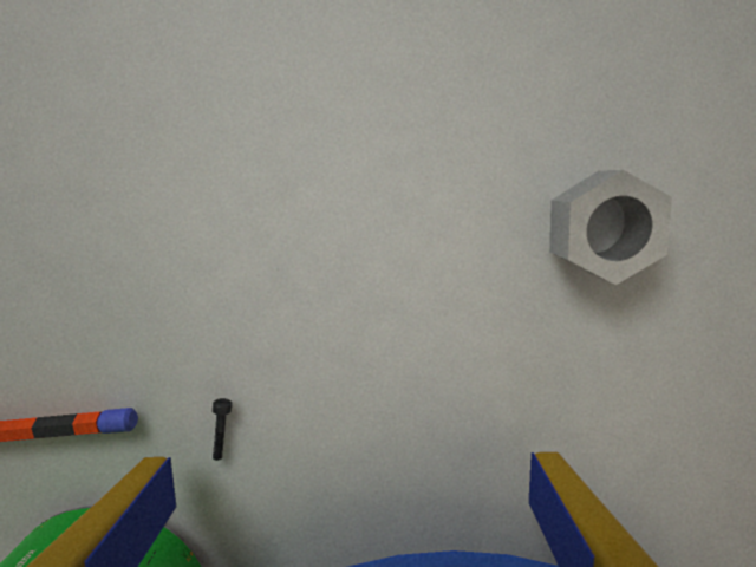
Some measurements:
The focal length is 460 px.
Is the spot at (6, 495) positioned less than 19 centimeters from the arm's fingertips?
yep
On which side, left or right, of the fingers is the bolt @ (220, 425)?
left
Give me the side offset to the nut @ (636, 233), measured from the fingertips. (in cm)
right 7.8 centimeters
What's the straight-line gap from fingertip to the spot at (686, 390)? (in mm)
about 107 millimeters
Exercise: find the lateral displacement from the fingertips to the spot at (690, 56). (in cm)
right 9.0 centimeters
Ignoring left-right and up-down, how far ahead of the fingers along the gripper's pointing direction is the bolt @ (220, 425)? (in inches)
about 0.3 inches
